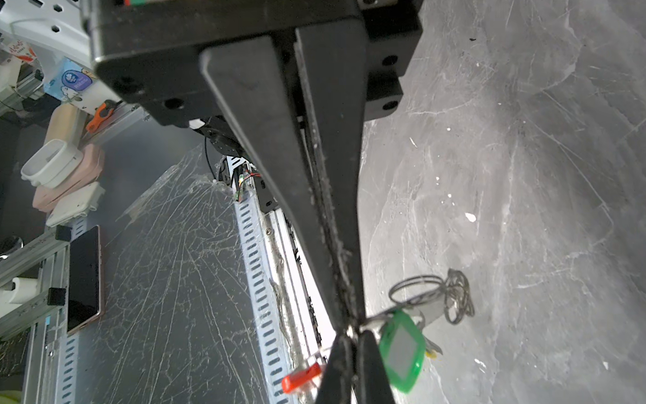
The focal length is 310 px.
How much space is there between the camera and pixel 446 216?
38.7 centimetres

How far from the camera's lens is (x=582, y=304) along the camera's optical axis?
12.08 inches

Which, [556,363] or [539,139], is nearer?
[556,363]

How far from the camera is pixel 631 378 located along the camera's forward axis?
279 mm

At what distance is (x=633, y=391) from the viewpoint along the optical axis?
0.277 metres

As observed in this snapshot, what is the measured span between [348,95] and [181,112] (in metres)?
0.067

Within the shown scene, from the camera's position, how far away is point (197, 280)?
524 millimetres

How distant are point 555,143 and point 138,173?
28.38 inches

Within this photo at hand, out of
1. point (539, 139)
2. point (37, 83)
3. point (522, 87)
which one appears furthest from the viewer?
point (37, 83)

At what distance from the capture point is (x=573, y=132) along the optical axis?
345mm

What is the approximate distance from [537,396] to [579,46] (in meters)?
0.395

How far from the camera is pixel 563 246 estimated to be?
325mm

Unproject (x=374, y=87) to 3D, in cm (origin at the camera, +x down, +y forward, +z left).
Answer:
(-4.7, 13.0, -2.3)

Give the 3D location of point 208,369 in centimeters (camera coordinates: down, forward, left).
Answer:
(21.3, 47.2, 15.3)

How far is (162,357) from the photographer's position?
0.512 meters

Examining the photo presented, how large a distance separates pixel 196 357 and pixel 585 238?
0.517 metres

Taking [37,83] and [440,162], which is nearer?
[440,162]

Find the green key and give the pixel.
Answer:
[401,350]
